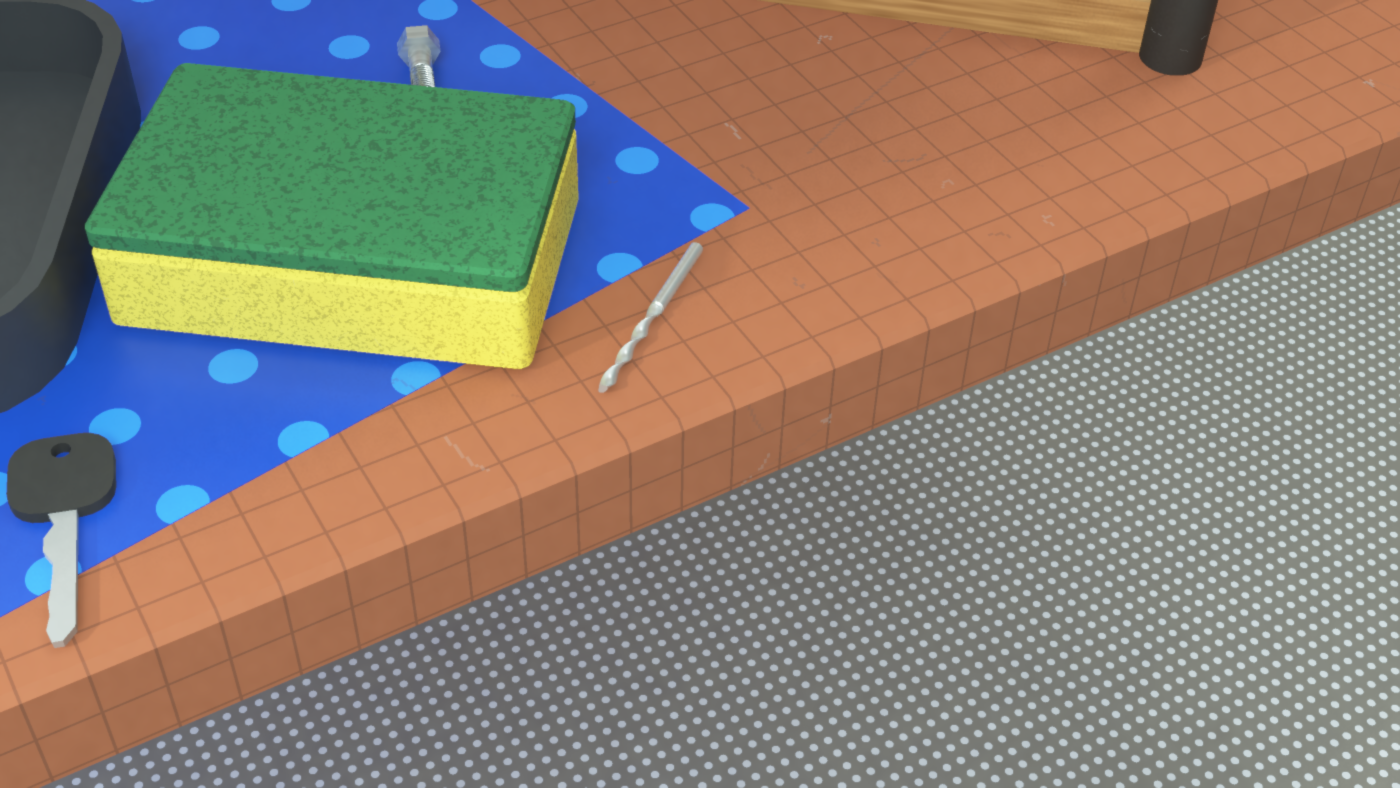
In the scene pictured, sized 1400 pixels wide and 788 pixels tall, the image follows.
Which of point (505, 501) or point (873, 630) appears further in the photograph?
point (873, 630)

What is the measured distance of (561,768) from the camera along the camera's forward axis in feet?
3.701

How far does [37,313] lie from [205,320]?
3.4 centimetres

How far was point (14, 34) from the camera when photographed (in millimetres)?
453

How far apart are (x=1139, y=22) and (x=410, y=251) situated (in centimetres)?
21.1

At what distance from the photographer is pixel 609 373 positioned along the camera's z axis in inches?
15.36

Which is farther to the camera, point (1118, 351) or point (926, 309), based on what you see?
point (1118, 351)

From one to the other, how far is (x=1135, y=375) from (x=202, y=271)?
108.8cm

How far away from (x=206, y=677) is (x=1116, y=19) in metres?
0.282

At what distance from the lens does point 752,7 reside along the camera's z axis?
19.41 inches

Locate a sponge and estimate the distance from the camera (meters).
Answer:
[341,215], 0.384 meters

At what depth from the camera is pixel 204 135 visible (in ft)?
1.318

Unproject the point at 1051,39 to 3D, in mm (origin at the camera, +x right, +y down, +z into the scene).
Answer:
(93, -94, 484)

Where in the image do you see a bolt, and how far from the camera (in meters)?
[419, 53], 0.462 meters

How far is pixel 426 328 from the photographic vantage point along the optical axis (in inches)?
15.20

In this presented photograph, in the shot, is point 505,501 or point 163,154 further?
point 163,154

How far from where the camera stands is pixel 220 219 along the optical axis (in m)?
0.382

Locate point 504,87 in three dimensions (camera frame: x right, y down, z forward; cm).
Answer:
(-5.0, -7.8, 46.5)

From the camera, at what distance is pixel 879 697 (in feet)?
3.838
